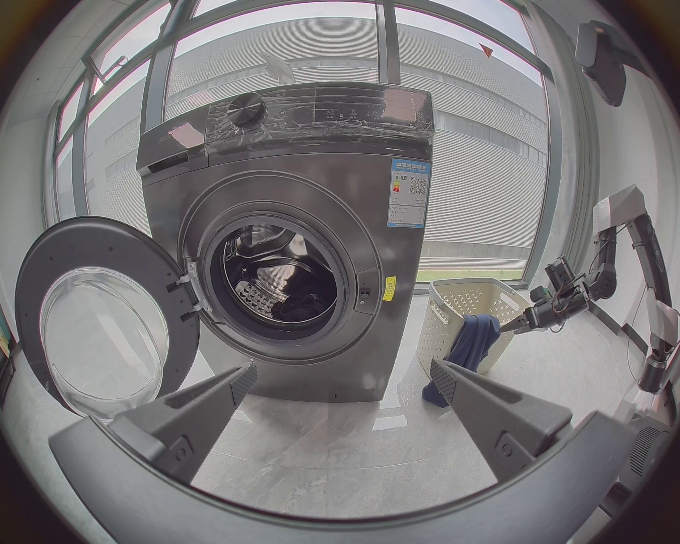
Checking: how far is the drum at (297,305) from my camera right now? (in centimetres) 49.0 centimetres.
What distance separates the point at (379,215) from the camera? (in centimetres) The depth is 28.8 centimetres.
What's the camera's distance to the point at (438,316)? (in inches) It's 21.9 inches away.
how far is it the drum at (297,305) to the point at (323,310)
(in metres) About 0.073 metres.
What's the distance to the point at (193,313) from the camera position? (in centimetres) It's about 34.5 centimetres away.
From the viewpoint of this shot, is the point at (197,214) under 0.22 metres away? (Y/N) N.
